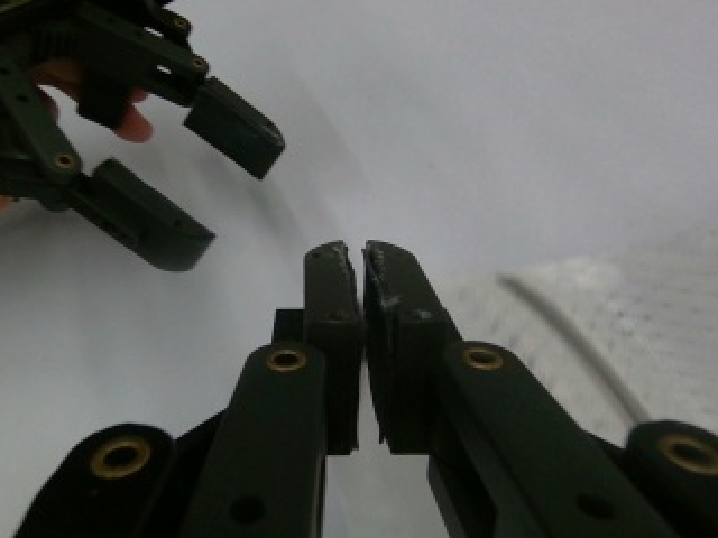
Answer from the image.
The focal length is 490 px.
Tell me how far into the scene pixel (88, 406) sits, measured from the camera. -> 206 mm
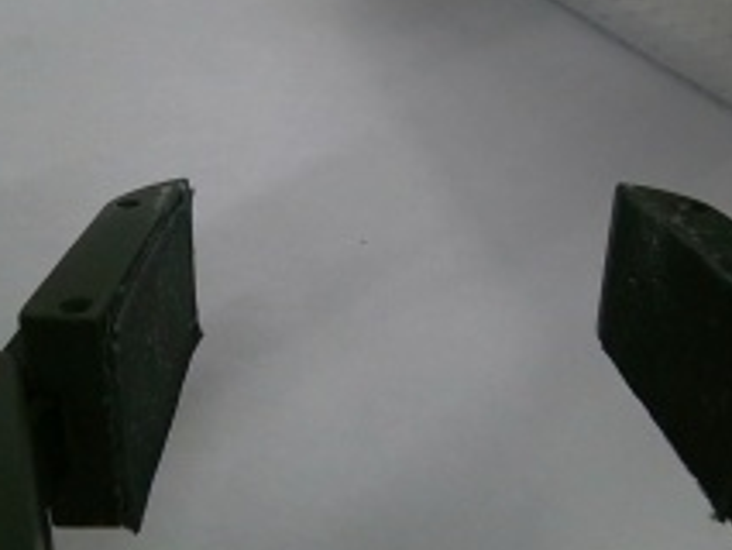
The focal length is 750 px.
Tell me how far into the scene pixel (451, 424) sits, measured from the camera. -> 153 mm
